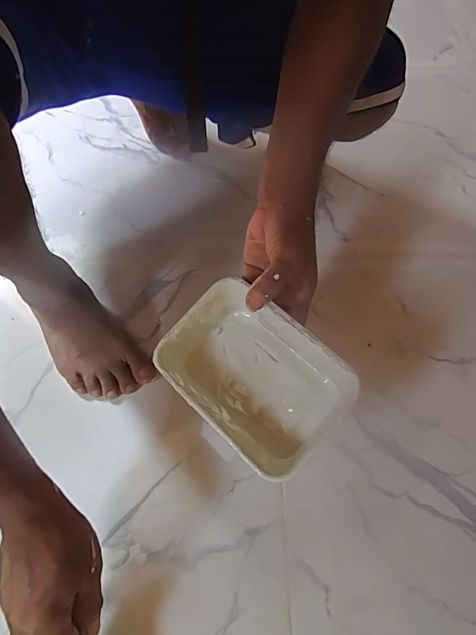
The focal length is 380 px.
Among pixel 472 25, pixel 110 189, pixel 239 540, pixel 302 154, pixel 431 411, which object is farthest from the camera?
pixel 472 25

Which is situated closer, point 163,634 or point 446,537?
point 163,634

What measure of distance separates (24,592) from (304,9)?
56.4cm

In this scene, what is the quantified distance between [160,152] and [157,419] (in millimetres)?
482

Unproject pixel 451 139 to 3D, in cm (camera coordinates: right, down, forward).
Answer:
(39.7, -33.1, 70.6)

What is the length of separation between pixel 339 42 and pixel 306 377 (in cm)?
30.7

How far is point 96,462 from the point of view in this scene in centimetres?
45.1

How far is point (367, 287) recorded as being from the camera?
566 mm

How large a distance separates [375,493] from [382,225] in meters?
0.41

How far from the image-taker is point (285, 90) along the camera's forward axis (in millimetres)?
380

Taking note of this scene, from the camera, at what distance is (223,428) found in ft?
1.08

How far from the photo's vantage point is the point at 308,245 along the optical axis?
1.219 feet

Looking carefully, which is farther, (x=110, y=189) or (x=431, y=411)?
(x=110, y=189)

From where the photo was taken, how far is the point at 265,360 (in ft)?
1.28

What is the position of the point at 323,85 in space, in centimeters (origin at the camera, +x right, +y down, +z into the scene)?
(7.9, -21.5, 35.0)

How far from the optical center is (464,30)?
2.766ft

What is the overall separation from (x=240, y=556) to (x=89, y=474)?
19.8 centimetres

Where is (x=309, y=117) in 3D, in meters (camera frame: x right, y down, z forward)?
(0.068, -0.190, 0.359)

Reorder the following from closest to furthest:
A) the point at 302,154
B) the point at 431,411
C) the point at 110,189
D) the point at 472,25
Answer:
the point at 302,154 → the point at 431,411 → the point at 110,189 → the point at 472,25

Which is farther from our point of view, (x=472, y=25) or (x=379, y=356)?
(x=472, y=25)

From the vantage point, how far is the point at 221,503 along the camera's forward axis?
434mm

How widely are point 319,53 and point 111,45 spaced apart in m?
0.22

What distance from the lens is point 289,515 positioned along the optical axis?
42.6cm
